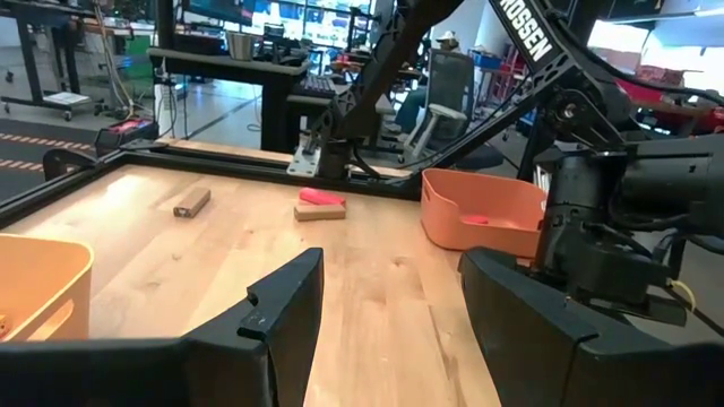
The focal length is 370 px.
(1) What is the depth value of point x=231, y=61 in mm? Just the number.
Solution: 1133
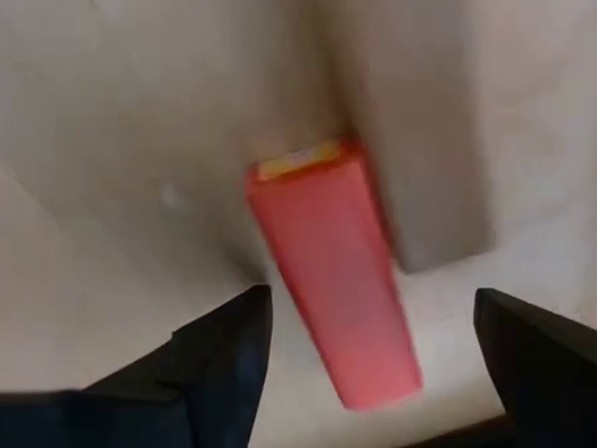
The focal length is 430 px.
(2) What is the depth value of point x=442, y=388 in mm? Just the number.
Solution: 145
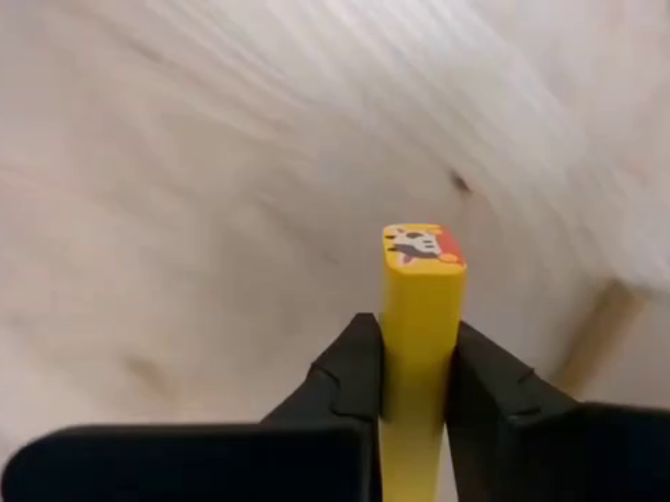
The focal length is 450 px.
(3) What is the depth value of point x=53, y=140 in mm? Just the number.
Solution: 152
